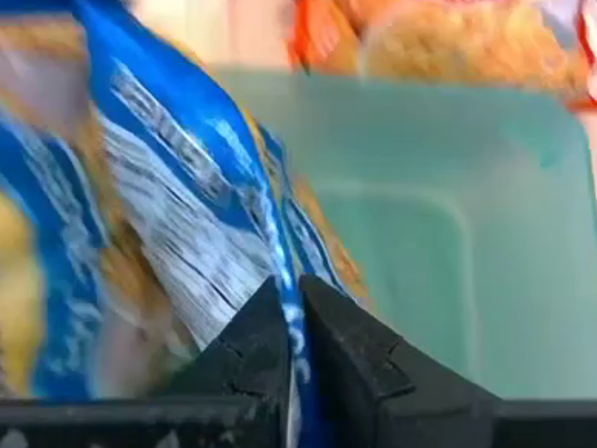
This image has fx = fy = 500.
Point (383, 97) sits 22.8 centimetres from the camera.
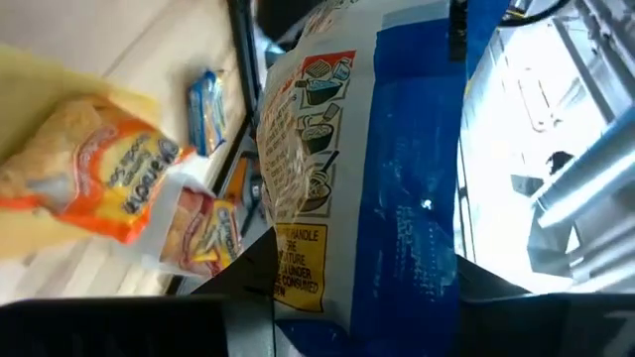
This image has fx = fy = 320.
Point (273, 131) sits 9.5 centimetres from the camera.
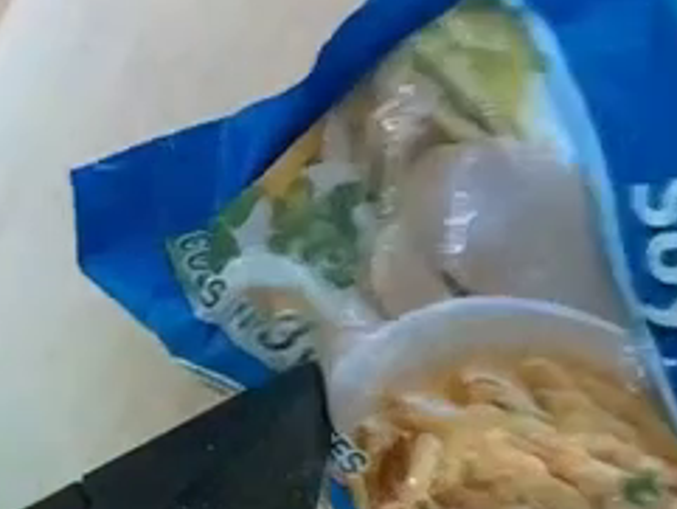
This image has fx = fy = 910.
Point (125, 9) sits 14.3 centimetres from the camera.
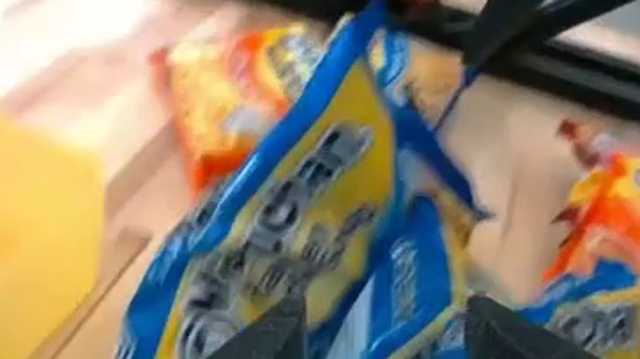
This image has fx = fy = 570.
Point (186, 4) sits 49.6 centimetres from the camera.
